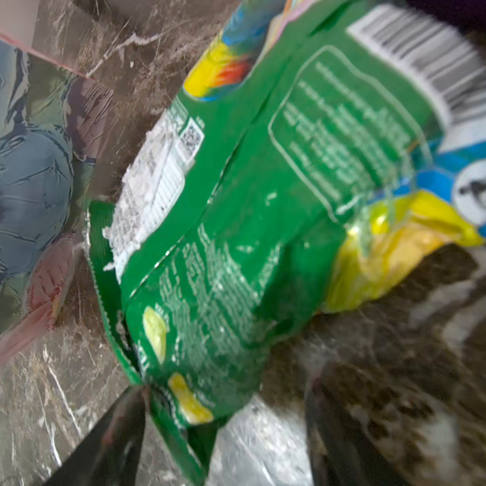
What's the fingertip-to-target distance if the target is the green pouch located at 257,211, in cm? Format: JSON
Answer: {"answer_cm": 6.6}
